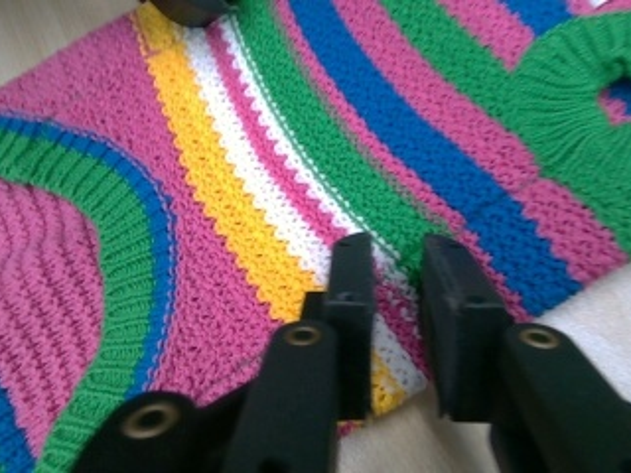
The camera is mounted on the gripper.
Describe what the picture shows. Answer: A black two-jawed gripper is over a colourful knitted item lying on a pale surface, with another dark object partly visible at the top edge.
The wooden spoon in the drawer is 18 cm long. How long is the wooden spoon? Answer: 18 cm
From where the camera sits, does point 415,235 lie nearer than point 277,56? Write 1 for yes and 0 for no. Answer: 1
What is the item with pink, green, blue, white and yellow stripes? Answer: A striped knitted garment
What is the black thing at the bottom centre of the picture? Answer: The gripper's jaws
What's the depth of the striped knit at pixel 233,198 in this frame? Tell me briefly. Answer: Close to 111 millimetres.
